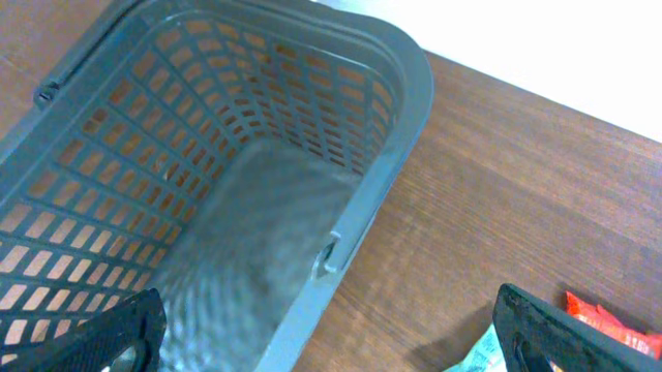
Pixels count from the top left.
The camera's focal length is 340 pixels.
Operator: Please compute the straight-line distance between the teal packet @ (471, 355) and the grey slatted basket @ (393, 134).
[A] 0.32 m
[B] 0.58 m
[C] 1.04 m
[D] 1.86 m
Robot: A
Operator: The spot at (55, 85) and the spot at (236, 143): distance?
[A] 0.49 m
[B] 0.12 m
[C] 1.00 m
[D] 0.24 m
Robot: D
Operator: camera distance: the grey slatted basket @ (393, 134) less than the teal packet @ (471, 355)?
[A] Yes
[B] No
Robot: A
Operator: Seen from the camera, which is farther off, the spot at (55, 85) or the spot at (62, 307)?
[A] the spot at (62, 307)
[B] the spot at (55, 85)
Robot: A
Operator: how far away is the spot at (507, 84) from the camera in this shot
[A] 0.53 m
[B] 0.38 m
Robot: A
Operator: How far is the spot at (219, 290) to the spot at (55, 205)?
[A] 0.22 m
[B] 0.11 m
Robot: A
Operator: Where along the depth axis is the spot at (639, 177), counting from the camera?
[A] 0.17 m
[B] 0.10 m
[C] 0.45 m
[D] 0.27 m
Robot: C
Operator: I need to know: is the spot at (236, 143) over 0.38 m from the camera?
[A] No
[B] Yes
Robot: B
